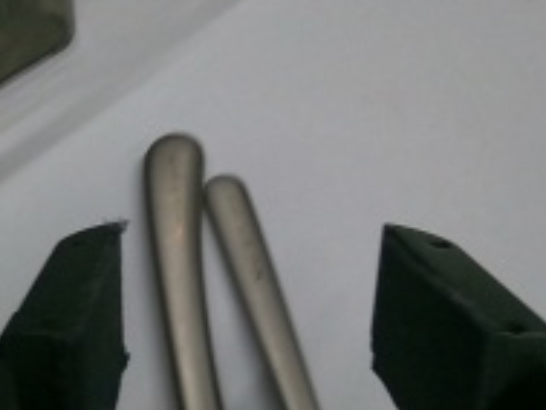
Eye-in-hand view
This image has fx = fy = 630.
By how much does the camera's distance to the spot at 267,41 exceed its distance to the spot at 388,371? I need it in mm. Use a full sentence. From the camera, the spot at 267,41 is more distant than the spot at 388,371 by 143 mm.
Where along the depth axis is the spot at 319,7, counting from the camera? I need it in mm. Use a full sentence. Along the camera's viewing axis, the spot at 319,7 is 258 mm out.
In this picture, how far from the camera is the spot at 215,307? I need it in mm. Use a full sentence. The distance between the camera and the spot at 215,307 comes out to 166 mm.
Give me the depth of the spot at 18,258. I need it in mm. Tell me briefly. The depth at the spot at 18,258 is 165 mm.
